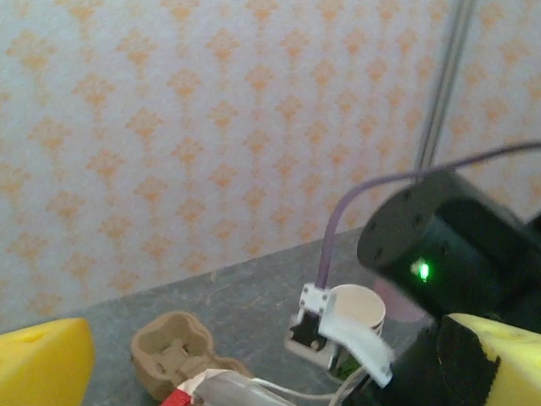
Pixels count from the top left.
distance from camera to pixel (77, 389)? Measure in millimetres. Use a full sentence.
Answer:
From the viewpoint of this photo, pixel (77, 389) is 88 millimetres away.
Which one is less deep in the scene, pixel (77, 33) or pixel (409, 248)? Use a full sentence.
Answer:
Comparing how far pixel (77, 33) and pixel (409, 248) are from the camera, the nearer is pixel (409, 248).
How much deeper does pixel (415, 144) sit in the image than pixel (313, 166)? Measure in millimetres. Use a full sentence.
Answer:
The distance from the camera to pixel (415, 144) exceeds that to pixel (313, 166) by 134 millimetres.
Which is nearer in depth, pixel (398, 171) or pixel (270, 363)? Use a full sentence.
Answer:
Comparing pixel (398, 171) and pixel (270, 363), the smaller distance from the camera belongs to pixel (270, 363).
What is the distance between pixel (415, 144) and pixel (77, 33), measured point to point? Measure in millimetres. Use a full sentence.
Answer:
Pixel (415, 144) and pixel (77, 33) sit about 806 millimetres from each other.
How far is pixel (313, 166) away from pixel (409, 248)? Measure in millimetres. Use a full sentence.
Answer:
The direct distance between pixel (313, 166) and pixel (409, 248) works out to 686 millimetres.
